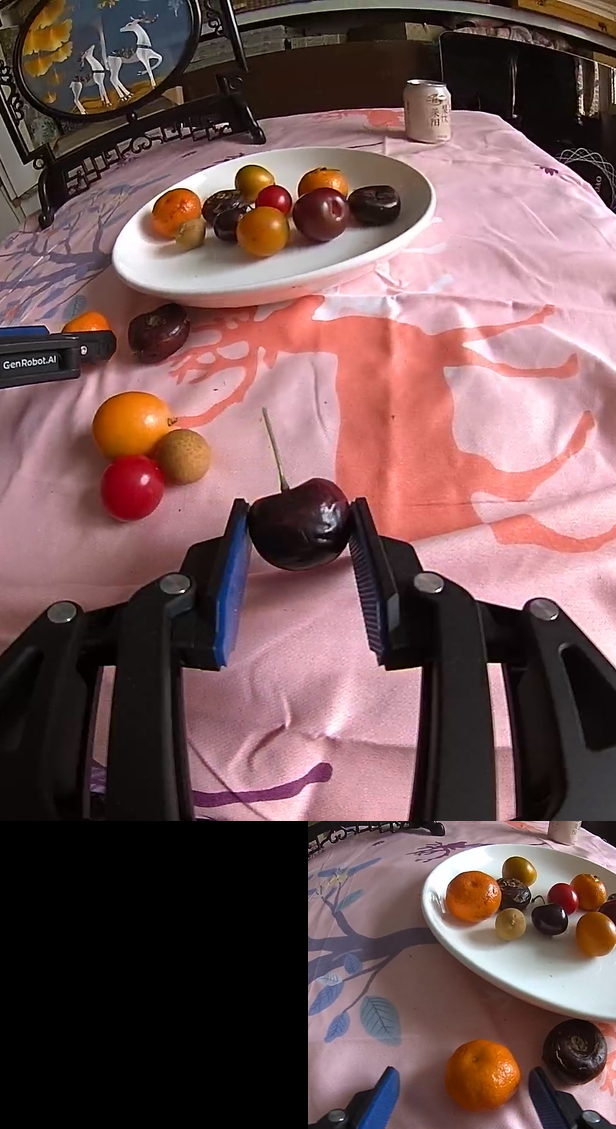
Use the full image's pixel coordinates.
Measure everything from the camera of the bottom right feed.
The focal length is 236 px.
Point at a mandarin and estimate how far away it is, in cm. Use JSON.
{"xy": [482, 1074], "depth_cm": 10.5}
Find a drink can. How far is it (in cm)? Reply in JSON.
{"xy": [565, 822], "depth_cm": 31.5}
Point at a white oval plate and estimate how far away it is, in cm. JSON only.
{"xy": [596, 991], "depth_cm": 15.4}
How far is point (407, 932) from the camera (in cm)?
19.3
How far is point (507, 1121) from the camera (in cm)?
11.7
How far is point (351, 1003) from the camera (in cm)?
15.9
